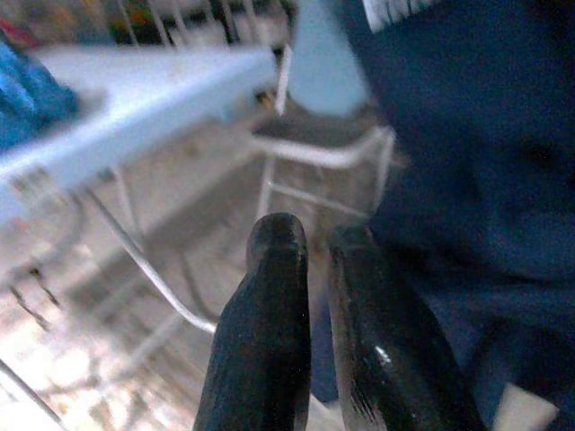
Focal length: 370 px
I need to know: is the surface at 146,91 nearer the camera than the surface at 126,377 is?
yes

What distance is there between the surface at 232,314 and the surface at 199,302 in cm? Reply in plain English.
103.8 cm

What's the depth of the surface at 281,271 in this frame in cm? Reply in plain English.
Depth: 7.3 cm.

